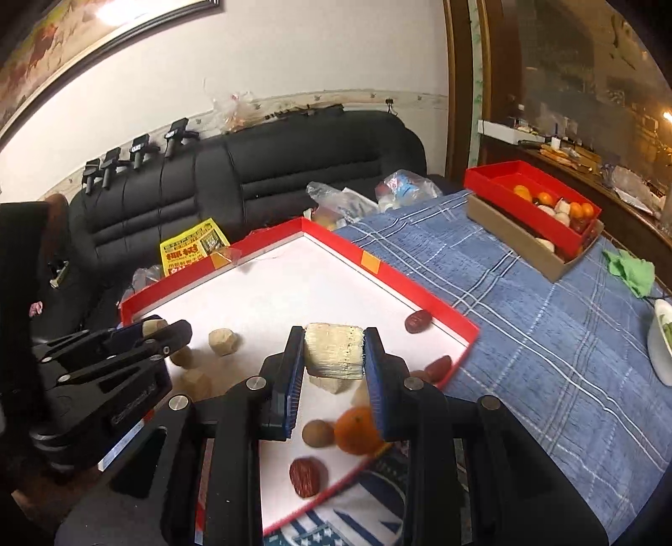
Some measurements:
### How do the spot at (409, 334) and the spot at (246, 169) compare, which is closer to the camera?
the spot at (409, 334)

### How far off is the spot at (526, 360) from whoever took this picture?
184 mm

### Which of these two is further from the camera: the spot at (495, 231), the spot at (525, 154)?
the spot at (525, 154)

